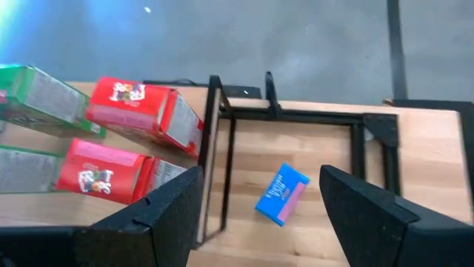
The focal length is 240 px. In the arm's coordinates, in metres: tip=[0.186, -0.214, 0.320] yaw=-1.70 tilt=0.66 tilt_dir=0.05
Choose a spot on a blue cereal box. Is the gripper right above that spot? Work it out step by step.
Blue cereal box: at (277, 203)
Spot straight below the gripper: (272, 194)
Gap right in the image ~ 0.007 m
Gap up in the image ~ -0.011 m
Image right, in the arm's axes = (cos(yaw), sin(yaw)) = (cos(-1.70), sin(-1.70)) = (-0.129, -0.992)
Image up, in the arm's axes = (-sin(yaw), cos(yaw)) = (0.992, -0.129)
Move = gap right * image right + gap up * image up = 0.007 * (-0.129, -0.992) + (-0.011) * (0.992, -0.129) = (-0.012, -0.006) m
New position = tip + move = (0.186, -0.214) + (-0.012, -0.006) = (0.174, -0.220) m
Distance to move = sqrt((-0.012)**2 + (-0.006)**2) = 0.013 m
Lined up (within 0.02 m)? 0.013 < 0.02, so yes
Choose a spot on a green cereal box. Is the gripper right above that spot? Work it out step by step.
Green cereal box: at (43, 104)
Spot straight below the gripper: (272, 194)
Gap right in the image ~ -0.219 m
Gap up in the image ~ 0.079 m
Image right, in the arm's axes = (cos(yaw), sin(yaw)) = (cos(-1.70), sin(-1.70)) = (-0.129, -0.992)
Image up, in the arm's axes = (-sin(yaw), cos(yaw)) = (0.992, -0.129)
Move = gap right * image right + gap up * image up = -0.219 * (-0.129, -0.992) + 0.079 * (0.992, -0.129) = (0.107, 0.207) m
New position = tip + move = (0.186, -0.214) + (0.107, 0.207) = (0.293, -0.007) m
Distance to move = sqrt(0.107**2 + 0.207**2) = 0.233 m
Lined up (within 0.02 m)? 0.233 >= 0.02, so no
